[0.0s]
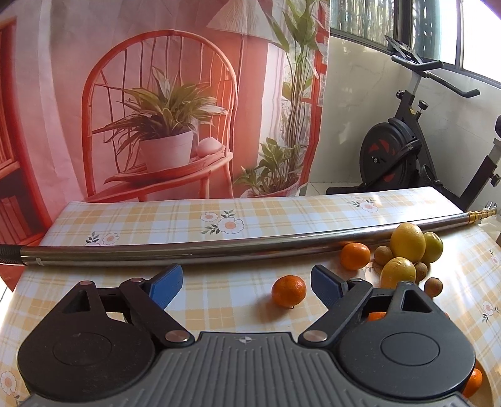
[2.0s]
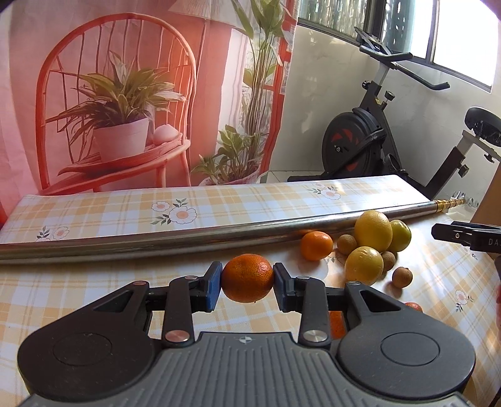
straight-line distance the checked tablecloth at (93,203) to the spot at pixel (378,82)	126cm
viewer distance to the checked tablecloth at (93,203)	30cm
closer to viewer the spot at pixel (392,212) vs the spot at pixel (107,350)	the spot at pixel (107,350)
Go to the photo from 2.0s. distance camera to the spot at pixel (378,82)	90cm
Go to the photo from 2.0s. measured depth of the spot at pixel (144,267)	23cm
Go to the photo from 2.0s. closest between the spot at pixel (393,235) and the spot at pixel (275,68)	the spot at pixel (393,235)
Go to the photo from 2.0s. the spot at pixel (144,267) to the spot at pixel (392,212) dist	38cm
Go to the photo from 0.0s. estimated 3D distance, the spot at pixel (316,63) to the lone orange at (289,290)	87cm
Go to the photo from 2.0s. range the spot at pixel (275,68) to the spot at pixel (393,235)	75cm
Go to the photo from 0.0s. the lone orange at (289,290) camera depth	22cm
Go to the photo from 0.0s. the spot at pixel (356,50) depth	103cm
